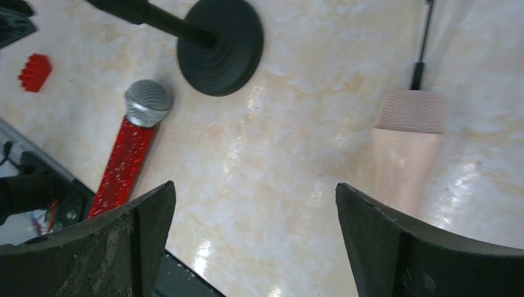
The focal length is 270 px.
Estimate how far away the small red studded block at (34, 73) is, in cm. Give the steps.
Physical span ≈ 7.1 cm
Opposite edges: (25, 90), (45, 55)
Span in pixels = √((45 − 25)² + (90 − 55)²) = 40 px
Depth = focal length × physical span ÷ span in pixels = 270 × 7.1 ÷ 40 = 47.9 cm
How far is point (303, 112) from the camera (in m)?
0.27
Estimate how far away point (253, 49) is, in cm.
27.0
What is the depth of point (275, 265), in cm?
28.8
